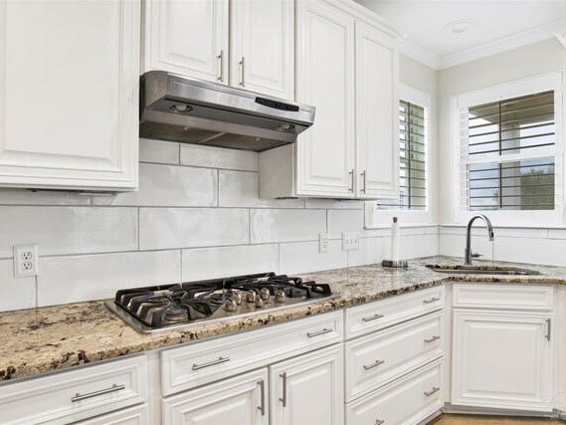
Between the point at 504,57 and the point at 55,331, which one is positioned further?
the point at 504,57

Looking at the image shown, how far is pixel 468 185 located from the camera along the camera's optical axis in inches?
131

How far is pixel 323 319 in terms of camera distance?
164 cm

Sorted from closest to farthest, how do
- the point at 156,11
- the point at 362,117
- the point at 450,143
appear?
the point at 156,11 → the point at 362,117 → the point at 450,143

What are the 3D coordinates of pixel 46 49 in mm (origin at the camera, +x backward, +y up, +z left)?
(-1279, 533, 773)

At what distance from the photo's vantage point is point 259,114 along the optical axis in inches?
64.7

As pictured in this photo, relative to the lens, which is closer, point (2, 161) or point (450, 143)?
point (2, 161)

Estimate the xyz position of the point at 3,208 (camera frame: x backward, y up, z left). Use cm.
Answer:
(-146, 1, 104)

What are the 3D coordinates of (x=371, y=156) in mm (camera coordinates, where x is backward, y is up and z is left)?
(-2334, 334, -531)

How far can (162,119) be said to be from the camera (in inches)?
60.5

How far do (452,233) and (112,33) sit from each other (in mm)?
2983

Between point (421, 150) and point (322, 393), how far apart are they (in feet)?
7.75

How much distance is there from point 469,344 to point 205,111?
204 cm

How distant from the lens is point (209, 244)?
1987mm

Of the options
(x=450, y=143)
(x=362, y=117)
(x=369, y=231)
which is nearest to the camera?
(x=362, y=117)

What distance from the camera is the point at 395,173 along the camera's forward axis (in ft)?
8.18

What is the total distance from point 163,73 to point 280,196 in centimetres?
89

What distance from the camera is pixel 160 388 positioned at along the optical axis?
3.99 feet

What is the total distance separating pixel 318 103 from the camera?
2065 millimetres

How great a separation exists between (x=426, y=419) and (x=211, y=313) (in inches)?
64.3

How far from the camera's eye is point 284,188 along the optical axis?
6.60 ft

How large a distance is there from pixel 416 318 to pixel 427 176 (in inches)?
63.7

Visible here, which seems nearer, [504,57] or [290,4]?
[290,4]
